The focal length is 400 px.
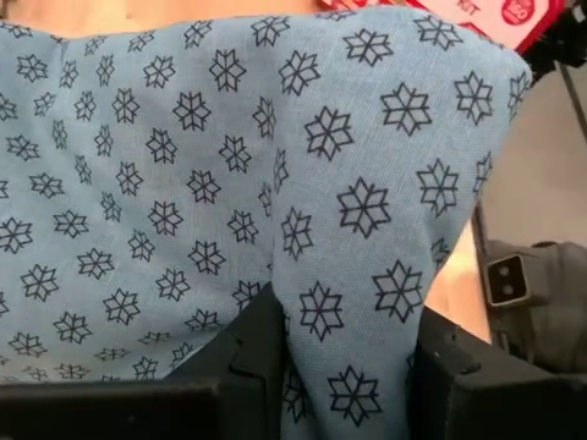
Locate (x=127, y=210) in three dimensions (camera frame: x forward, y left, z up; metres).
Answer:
(0.136, 0.057, 0.003)

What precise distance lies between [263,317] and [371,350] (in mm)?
23

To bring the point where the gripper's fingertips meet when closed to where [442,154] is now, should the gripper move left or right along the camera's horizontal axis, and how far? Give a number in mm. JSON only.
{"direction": "right", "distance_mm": 21}

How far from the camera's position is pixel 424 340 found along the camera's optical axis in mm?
70

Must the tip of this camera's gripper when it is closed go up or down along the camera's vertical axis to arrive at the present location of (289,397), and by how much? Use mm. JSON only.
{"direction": "down", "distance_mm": 20}

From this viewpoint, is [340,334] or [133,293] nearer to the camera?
[340,334]

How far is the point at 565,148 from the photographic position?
6.324ft

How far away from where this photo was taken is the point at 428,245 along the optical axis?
8.2 cm

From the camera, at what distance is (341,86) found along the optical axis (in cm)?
8.5

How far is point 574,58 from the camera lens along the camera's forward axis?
2.157 feet

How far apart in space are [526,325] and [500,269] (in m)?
0.055

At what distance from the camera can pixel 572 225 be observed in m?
1.703

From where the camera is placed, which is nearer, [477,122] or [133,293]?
[477,122]

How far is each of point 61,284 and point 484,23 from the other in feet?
1.481

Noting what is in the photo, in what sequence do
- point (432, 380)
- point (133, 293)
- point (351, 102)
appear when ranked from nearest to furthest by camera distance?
1. point (432, 380)
2. point (351, 102)
3. point (133, 293)

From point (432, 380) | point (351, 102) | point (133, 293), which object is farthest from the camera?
point (133, 293)

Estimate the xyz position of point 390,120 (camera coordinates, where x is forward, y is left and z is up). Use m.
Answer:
(0.082, -0.020, 0.021)

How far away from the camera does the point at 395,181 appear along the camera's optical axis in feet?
0.266

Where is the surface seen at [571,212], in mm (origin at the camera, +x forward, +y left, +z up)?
(1739, -1226, 35)

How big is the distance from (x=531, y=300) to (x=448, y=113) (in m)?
0.334

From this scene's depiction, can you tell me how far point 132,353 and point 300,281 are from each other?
79mm

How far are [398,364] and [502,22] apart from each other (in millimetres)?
439

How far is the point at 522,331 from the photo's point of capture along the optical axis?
0.359 meters

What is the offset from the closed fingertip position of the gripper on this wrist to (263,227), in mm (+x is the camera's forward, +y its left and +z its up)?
(14, 19, 18)

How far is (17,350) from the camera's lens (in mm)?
136

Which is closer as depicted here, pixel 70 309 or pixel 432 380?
pixel 432 380

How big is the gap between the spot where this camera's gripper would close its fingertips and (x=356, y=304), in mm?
29
